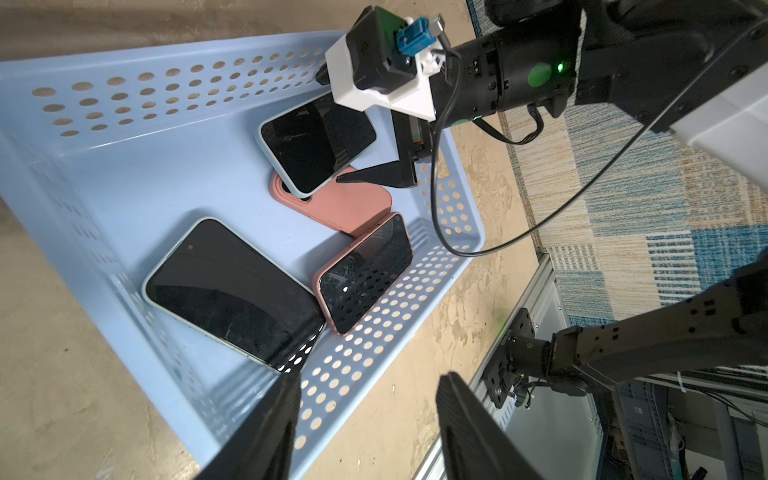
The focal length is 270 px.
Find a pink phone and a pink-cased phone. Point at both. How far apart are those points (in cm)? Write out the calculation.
Pink phone: at (350, 284), depth ≈ 28.2 cm
Pink-cased phone: at (348, 207), depth ≈ 30.1 cm
Gap across the image ≈ 7.7 cm
Depth gap = 30.1 - 28.2 = 1.9 cm
Straight-line distance = sqrt(gap across the image^2 + depth gap^2) = sqrt(7.7^2 + 1.9^2) = 7.9 cm
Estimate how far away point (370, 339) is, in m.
0.260
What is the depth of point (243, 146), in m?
0.246
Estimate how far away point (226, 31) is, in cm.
24.7
